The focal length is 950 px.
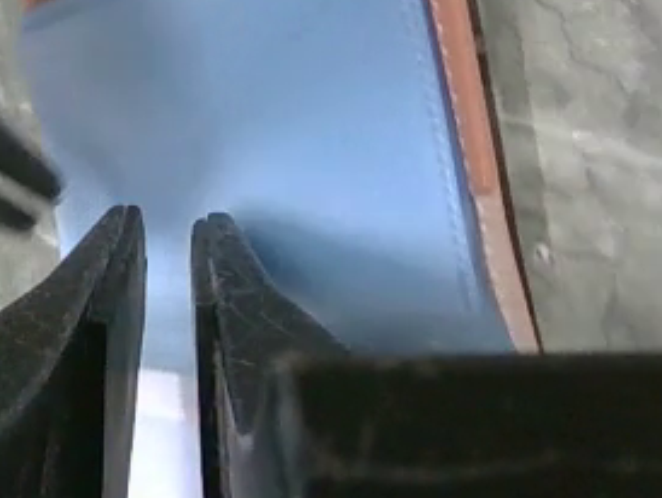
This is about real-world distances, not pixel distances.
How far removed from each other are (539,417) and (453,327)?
0.312 ft

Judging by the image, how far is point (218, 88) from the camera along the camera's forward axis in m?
0.149

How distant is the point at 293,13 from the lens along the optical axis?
13.4cm

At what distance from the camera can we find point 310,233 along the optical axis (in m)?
0.141

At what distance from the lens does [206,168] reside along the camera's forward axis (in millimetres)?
155

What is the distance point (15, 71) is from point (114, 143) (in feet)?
0.172

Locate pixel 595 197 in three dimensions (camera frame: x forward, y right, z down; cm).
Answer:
(12.3, 3.2, -0.7)

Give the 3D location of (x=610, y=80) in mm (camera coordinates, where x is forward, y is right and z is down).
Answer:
(119, 34, -21)

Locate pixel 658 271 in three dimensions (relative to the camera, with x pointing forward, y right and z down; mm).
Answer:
(121, 39, 2)

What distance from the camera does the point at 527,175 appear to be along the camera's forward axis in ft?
0.423

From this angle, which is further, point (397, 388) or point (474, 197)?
point (474, 197)

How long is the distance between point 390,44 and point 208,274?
39 millimetres

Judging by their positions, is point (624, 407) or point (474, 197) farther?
point (474, 197)

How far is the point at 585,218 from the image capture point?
0.125 m

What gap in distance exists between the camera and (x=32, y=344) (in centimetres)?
9.1

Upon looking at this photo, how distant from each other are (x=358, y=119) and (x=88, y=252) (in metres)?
0.041

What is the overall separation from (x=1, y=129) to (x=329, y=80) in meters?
0.054

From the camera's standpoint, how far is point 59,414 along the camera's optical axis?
0.075 meters

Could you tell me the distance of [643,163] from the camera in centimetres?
11.9
